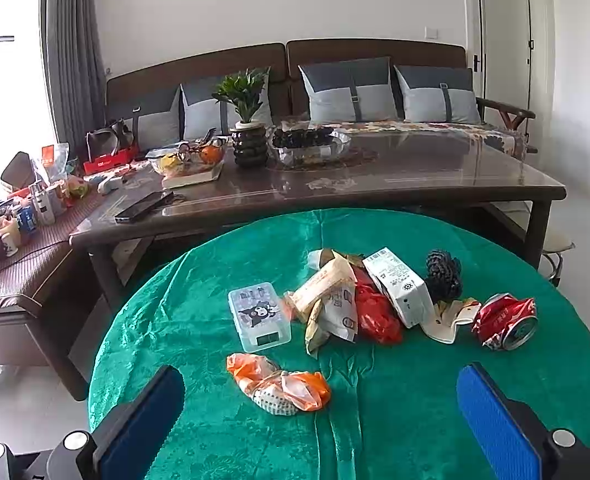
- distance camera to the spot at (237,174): 38 inches.
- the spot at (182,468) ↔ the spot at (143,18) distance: 104 inches.
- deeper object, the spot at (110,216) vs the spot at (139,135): The spot at (139,135).
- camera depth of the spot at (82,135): 78 inches.
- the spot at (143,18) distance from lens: 74 inches.
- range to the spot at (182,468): 10 inches.
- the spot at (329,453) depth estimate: 10 inches.
